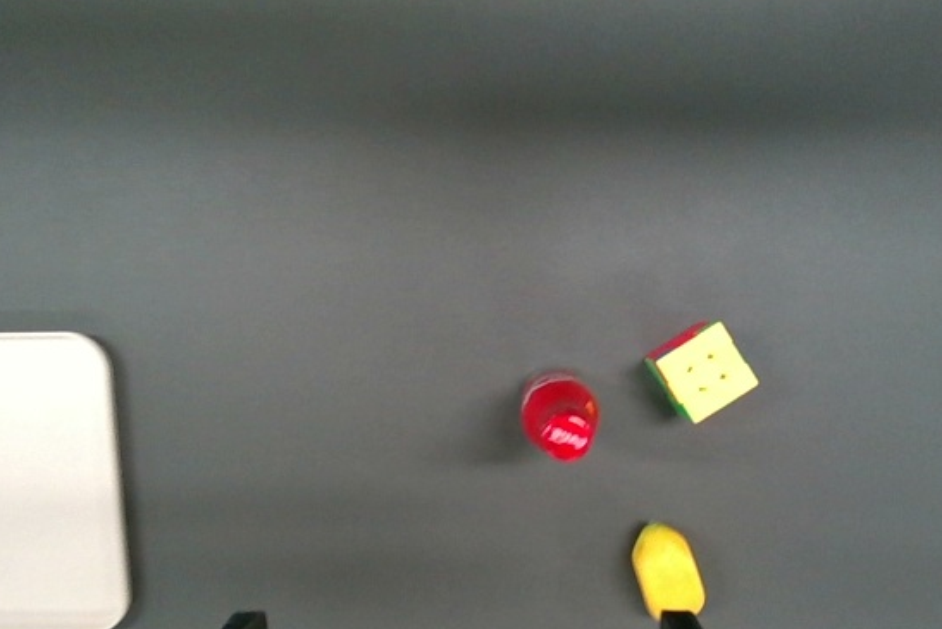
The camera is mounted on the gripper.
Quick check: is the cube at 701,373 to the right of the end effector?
yes

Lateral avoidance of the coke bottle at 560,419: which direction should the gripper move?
left

